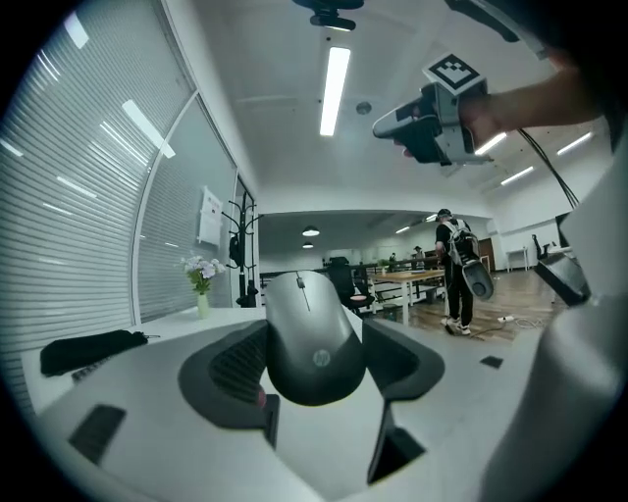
Estimate depth: point (206, 131). I need it in metres.
0.92
Report the point-to-point distance between point (219, 242) and point (315, 178). I need it in metres.
2.36
Depth to point (348, 129), please. I need it in metres.
2.43
What depth would a depth sensor at the camera report for point (219, 242) in metres?
1.27
From point (206, 131), how far is point (348, 129) in metres?
2.60
Which is the far one, point (359, 161) or point (317, 129)?
point (359, 161)
